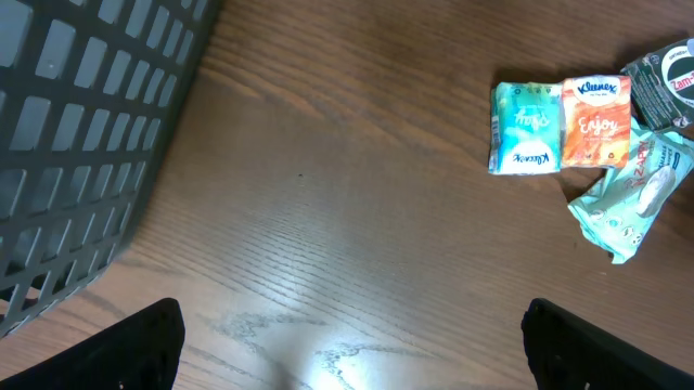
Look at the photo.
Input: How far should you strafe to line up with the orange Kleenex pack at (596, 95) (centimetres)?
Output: Estimate: 19.9 cm right.
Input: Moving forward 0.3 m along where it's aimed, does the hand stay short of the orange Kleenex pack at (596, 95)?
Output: no
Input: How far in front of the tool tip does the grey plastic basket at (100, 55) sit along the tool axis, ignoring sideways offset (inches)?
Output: Approx. 5.0 in.
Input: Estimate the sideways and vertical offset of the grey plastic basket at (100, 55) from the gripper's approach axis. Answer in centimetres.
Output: It's 13.1 cm left and 5.8 cm up in the gripper's frame.
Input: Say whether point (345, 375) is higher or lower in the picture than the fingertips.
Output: In the picture, point (345, 375) appears lower than the fingertips.
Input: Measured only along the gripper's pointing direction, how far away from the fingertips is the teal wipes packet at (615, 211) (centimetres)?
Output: Looks like 17.8 cm.
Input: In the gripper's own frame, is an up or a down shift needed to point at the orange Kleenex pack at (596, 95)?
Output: Move up.
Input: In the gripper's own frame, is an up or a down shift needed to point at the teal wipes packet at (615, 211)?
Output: To aim directly at the teal wipes packet at (615, 211), the end effector must shift, in its own frame, down.
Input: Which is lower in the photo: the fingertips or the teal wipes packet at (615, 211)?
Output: The fingertips are lower in the photo.
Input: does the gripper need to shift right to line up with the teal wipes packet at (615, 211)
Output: yes
